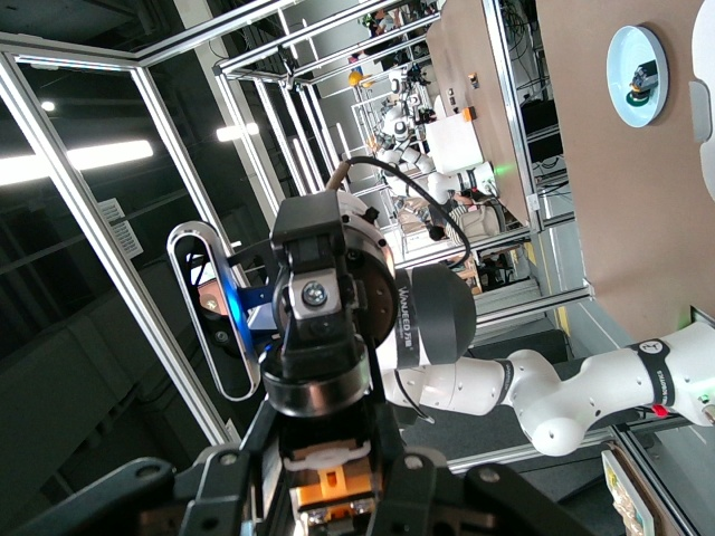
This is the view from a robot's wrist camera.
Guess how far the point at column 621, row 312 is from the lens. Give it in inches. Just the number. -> 50
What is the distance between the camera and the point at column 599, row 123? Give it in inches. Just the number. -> 42
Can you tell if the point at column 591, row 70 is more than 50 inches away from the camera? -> No
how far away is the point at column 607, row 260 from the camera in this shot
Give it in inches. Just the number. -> 51
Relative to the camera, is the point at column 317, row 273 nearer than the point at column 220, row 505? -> No
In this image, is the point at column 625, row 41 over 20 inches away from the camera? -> Yes
